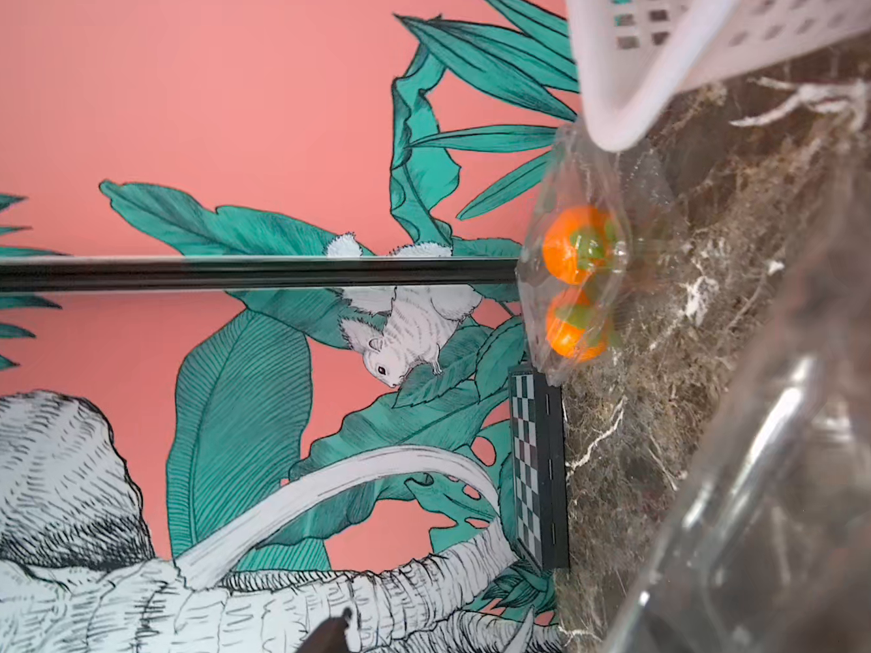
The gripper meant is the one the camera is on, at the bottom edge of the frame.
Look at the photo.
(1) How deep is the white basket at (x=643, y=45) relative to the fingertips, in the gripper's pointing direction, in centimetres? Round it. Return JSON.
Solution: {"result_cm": 16}
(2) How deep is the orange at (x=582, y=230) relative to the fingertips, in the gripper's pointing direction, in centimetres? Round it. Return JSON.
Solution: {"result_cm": 28}
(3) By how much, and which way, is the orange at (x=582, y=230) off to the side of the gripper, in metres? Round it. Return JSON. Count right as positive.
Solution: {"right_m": 0.07}
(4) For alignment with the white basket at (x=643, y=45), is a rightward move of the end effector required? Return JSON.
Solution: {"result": true}
